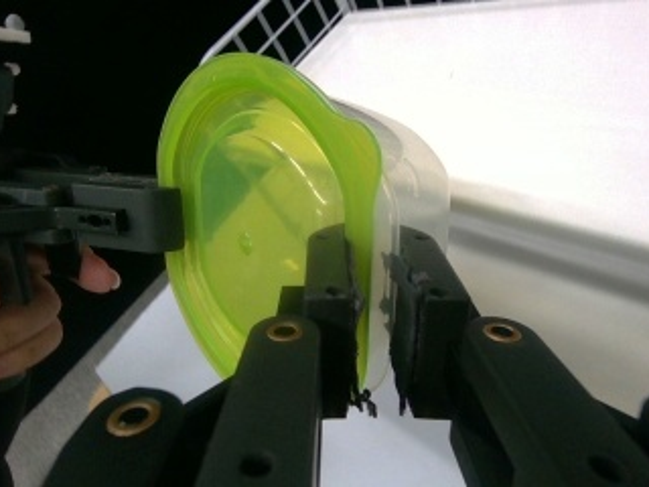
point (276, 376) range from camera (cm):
6.1
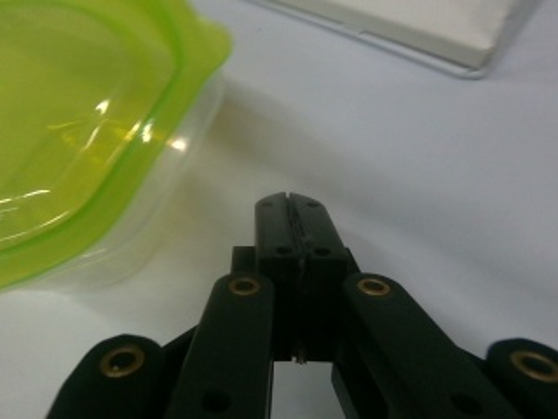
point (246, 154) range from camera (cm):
15.1
